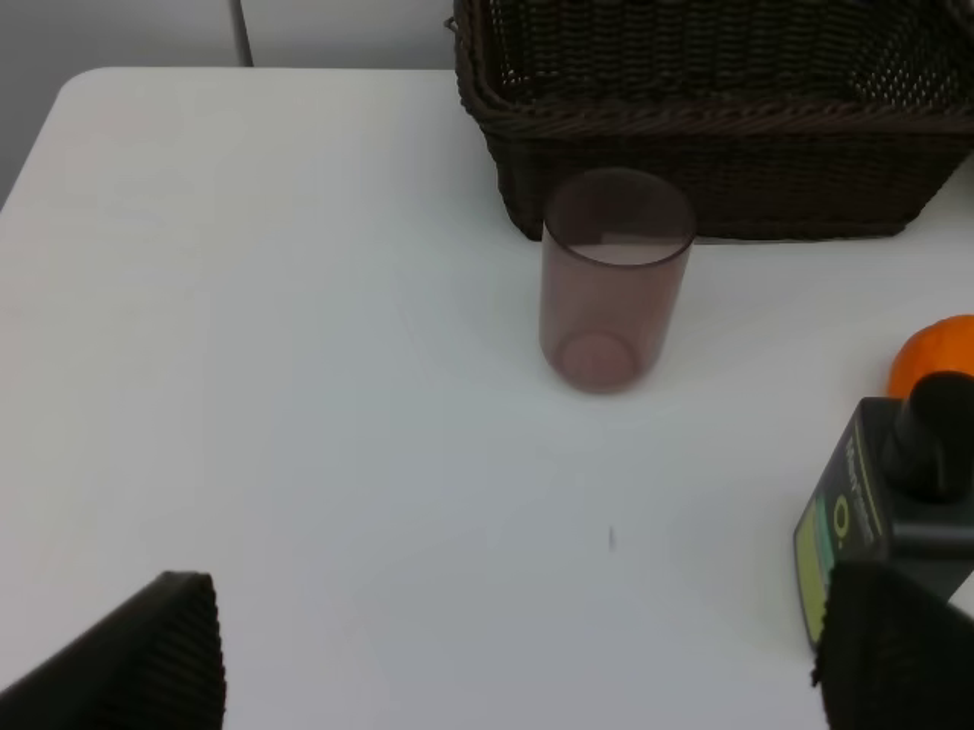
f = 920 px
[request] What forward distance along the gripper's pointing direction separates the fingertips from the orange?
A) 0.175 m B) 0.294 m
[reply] B)
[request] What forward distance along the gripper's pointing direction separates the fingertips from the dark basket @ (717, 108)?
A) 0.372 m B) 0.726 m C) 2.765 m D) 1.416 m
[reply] A)
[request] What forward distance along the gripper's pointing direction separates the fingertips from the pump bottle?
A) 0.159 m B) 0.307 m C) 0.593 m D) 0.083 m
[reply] A)
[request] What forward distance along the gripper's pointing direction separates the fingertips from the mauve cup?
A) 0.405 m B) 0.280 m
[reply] B)
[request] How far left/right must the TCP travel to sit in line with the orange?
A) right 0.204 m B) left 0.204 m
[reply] A)
